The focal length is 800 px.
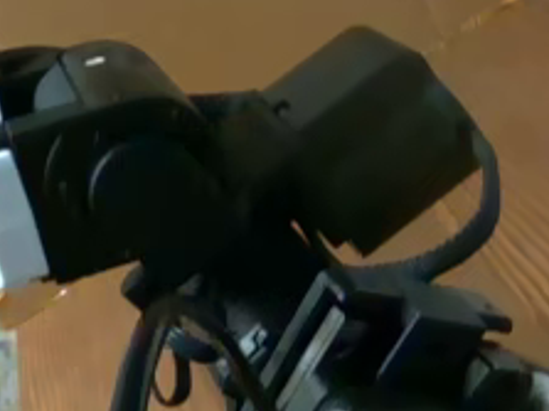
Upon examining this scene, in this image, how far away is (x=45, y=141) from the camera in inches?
8.75

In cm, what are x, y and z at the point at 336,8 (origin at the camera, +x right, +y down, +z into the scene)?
(5.7, -19.9, 85.7)

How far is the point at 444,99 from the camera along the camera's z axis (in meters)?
0.290

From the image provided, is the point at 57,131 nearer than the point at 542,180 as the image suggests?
Yes

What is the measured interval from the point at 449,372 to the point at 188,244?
0.274 ft

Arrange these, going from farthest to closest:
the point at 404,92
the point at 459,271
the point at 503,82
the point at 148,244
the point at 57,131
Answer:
the point at 503,82, the point at 459,271, the point at 404,92, the point at 148,244, the point at 57,131

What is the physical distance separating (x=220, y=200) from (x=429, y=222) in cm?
48.8

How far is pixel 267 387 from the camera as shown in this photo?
22.9 centimetres

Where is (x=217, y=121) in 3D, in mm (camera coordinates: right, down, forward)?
(-21, -30, 294)

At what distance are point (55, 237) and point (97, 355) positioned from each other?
1.961 ft

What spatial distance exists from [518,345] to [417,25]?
1.360 feet

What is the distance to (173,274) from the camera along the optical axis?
25.3 cm

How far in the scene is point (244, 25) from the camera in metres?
0.837

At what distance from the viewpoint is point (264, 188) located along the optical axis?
0.273 metres

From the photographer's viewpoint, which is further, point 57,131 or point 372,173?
point 372,173

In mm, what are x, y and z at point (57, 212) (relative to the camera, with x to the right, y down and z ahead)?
(-64, 2, 232)

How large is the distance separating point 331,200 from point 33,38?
1.890ft

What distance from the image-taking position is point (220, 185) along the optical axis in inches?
9.96

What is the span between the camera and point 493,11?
910 millimetres

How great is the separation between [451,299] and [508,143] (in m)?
0.533

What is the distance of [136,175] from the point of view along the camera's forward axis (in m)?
0.234

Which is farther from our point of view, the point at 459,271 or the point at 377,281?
the point at 459,271

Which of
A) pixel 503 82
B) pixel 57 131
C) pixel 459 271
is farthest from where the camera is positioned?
pixel 503 82
